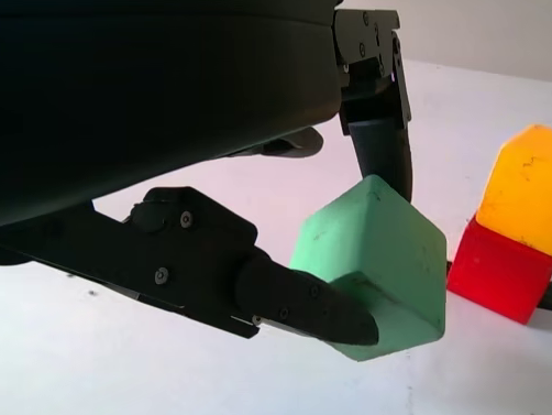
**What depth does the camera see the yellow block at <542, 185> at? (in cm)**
Looks like 19.3 centimeters.

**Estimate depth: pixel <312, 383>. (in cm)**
Around 20.0 centimeters.

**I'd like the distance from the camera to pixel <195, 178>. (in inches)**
It's 13.9 inches away.

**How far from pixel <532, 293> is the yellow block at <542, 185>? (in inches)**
Around 2.3 inches.

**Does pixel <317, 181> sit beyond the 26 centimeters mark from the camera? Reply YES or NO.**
YES.

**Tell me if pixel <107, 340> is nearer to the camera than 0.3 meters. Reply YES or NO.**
YES.

